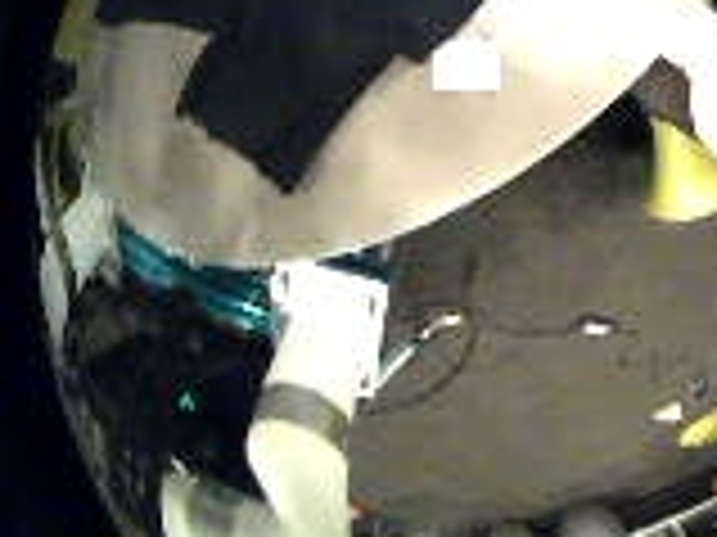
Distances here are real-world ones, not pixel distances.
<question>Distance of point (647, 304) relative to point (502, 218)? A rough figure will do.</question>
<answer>75cm</answer>
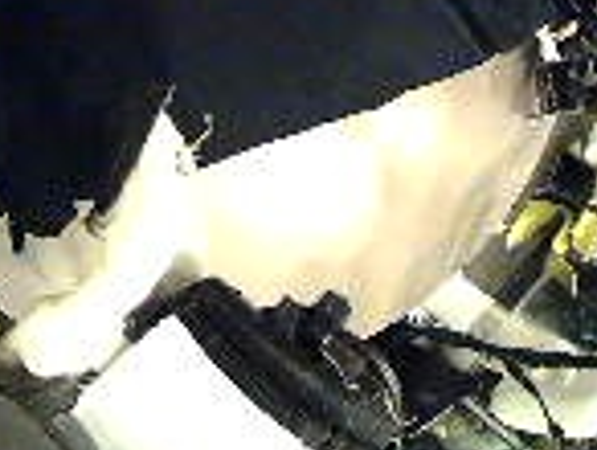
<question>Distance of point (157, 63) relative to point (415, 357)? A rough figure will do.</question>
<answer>68cm</answer>
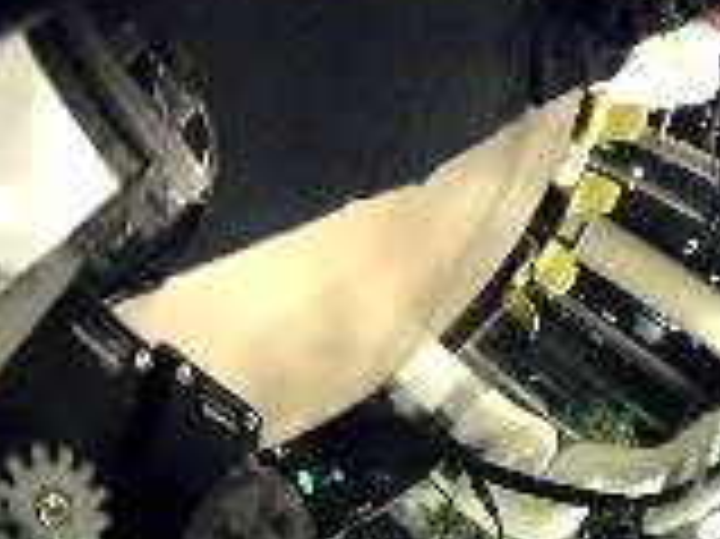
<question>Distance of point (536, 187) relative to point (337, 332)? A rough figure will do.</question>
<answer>36cm</answer>
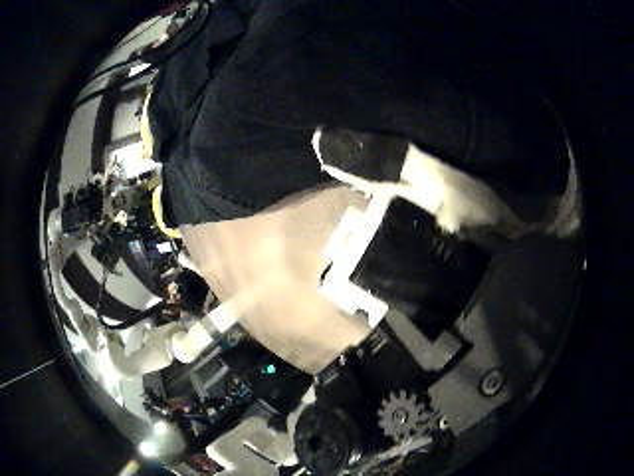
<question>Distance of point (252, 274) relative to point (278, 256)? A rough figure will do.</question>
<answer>7cm</answer>
